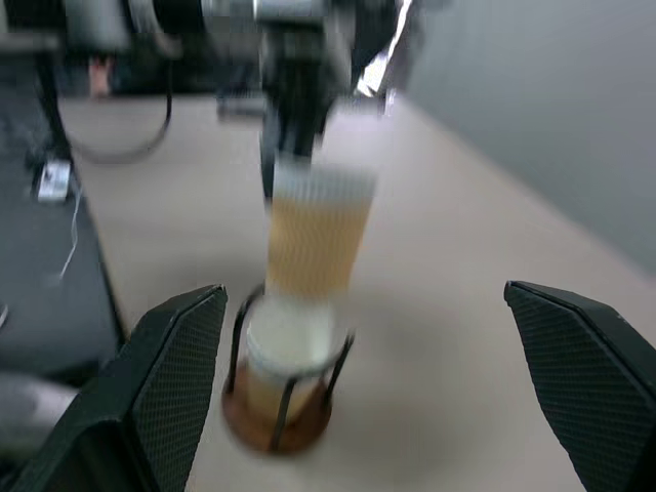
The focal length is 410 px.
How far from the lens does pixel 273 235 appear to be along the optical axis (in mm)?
258

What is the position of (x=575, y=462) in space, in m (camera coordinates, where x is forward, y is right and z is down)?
(0.077, 0.049, 0.042)

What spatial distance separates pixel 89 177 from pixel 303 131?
16.84 inches

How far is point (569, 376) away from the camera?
78 millimetres

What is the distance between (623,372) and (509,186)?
0.88 metres

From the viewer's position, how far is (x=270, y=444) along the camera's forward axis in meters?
0.34

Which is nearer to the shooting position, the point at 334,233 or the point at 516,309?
the point at 516,309

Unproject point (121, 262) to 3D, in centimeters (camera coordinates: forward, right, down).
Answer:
(46.5, -23.3, 1.9)

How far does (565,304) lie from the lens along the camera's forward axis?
82 millimetres

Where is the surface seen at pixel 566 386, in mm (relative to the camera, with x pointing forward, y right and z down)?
(80, 48, 28)

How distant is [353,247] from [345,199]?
0.04m

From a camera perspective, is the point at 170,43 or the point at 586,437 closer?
the point at 586,437

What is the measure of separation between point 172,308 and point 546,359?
0.262 ft

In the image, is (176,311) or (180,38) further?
(180,38)

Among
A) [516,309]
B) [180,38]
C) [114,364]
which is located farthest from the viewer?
[180,38]

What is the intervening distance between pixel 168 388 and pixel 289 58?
23.0cm

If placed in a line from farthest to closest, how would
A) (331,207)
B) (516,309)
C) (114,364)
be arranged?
1. (331,207)
2. (516,309)
3. (114,364)

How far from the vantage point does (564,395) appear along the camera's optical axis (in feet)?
0.26

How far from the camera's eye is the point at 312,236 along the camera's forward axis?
24.0 centimetres

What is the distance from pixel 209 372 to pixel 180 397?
0.02m

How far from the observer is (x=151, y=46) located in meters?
0.33

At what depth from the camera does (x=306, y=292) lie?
26.3 centimetres

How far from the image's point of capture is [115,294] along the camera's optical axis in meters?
0.43
